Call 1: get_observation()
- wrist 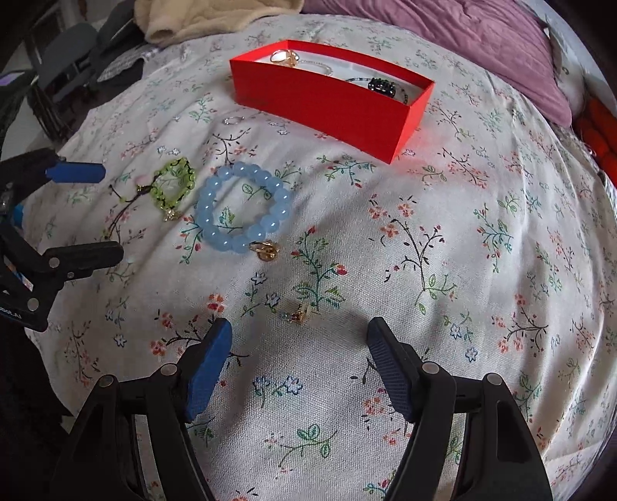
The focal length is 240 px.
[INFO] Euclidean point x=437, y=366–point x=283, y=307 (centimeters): 8.2
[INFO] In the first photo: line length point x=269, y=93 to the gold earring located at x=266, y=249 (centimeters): 15.6
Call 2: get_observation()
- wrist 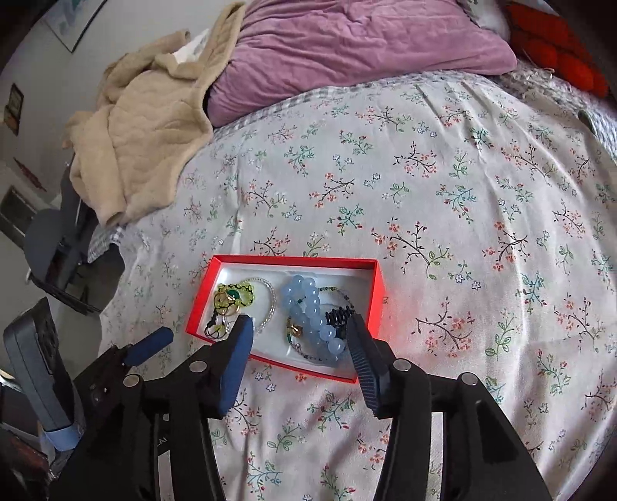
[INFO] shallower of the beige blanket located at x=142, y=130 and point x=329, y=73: point x=329, y=73
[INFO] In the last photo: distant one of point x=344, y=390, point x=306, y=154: point x=306, y=154
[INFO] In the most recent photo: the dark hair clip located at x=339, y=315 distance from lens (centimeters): 17.5
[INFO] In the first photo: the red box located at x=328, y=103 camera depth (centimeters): 15.9
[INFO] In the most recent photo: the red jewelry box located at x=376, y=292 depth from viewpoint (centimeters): 17.3
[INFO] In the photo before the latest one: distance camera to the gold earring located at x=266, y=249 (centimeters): 14.5
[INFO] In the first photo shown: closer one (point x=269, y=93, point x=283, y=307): point x=283, y=307
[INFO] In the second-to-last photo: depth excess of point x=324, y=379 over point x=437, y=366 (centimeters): 3.5
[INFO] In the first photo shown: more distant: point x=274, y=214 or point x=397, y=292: point x=274, y=214
